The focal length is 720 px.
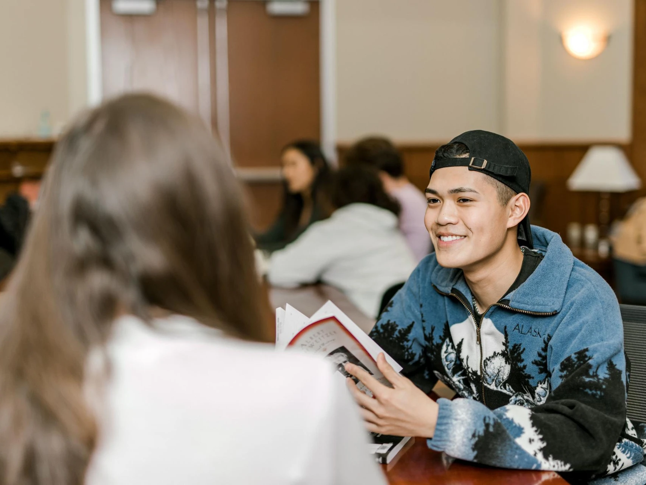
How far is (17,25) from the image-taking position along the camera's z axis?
6928mm

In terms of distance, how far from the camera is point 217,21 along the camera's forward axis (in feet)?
24.9

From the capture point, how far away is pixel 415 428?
3.84 ft

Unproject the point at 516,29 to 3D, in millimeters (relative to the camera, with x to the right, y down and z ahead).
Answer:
(2069, -2273, 7710)

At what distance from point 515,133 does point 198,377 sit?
7.48 metres

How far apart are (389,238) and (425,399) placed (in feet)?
7.32

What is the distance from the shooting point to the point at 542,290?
4.49 ft

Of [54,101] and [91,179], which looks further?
[54,101]

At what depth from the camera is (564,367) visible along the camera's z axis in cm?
127

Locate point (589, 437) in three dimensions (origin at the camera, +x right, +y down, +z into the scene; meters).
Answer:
(0.43, 0.32, 1.17)

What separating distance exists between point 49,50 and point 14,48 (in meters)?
0.32

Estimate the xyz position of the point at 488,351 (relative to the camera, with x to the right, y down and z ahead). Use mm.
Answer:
(334, 220, 1457)

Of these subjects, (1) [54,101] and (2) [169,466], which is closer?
(2) [169,466]

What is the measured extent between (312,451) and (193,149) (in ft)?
1.05

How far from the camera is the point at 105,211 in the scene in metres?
0.71

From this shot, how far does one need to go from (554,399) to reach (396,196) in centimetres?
298

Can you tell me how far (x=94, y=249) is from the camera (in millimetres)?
720

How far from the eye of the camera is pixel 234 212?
761mm

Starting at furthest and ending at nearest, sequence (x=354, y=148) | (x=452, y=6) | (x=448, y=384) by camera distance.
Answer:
(x=452, y=6) → (x=354, y=148) → (x=448, y=384)

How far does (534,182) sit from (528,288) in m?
5.66

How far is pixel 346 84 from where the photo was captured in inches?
306

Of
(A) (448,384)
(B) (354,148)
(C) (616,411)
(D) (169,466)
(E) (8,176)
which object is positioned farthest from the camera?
(E) (8,176)

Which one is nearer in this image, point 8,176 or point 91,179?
point 91,179
